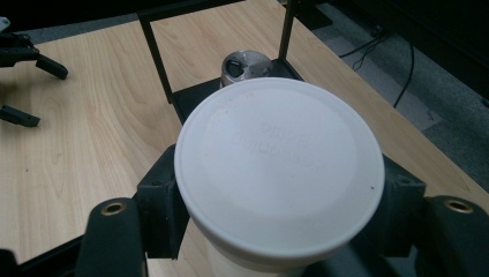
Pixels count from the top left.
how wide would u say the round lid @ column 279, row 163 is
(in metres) 0.059m
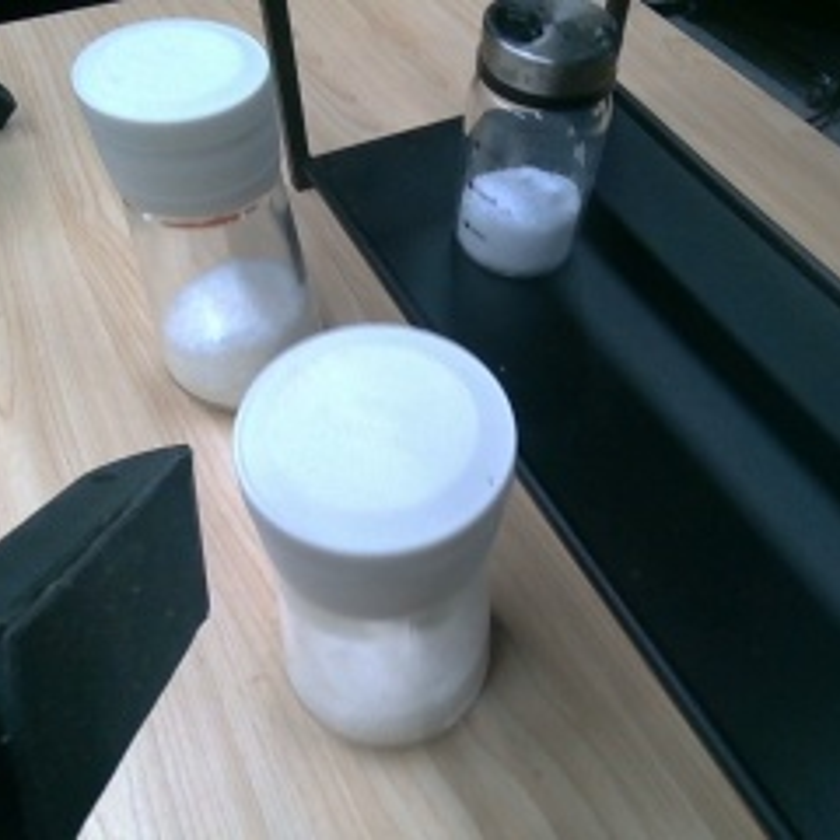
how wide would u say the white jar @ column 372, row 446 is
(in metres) 0.047m
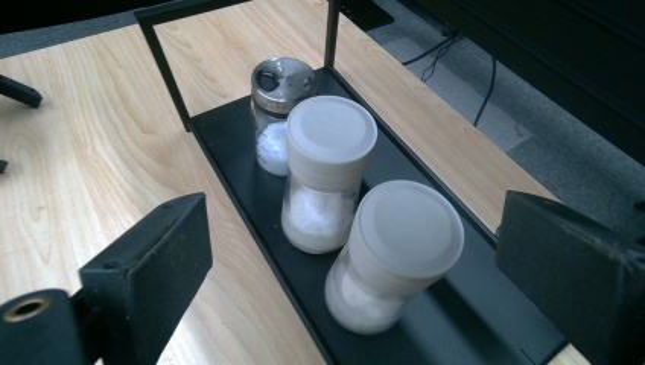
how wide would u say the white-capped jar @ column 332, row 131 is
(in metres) 0.048m
